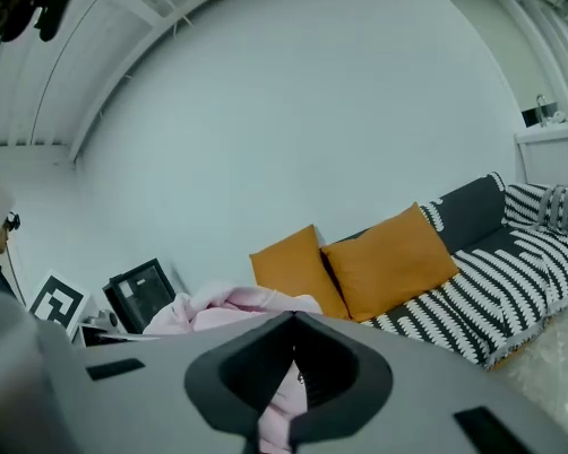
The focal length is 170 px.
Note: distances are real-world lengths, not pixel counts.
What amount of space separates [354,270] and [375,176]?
487 millimetres

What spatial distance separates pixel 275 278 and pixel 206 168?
0.77m

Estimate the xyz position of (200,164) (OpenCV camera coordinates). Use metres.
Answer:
(-0.522, -0.388, 0.987)

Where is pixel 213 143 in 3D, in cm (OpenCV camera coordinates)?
(-43.2, -49.8, 94.3)

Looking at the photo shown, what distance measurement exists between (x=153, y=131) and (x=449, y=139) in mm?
1943

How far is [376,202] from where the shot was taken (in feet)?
2.63

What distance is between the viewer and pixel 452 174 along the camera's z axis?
0.66 m

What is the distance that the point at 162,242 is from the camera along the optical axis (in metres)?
1.21

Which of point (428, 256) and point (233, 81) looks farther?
point (233, 81)

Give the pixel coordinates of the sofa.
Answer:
[506, 287]

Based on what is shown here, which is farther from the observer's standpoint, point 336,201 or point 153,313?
point 153,313

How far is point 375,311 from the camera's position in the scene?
0.58 m

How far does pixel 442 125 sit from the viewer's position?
625mm

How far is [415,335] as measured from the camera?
16.21 inches

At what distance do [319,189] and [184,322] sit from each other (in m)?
0.82

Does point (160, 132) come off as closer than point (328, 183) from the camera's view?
No

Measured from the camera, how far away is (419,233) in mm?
609

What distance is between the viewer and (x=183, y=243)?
1.15 m
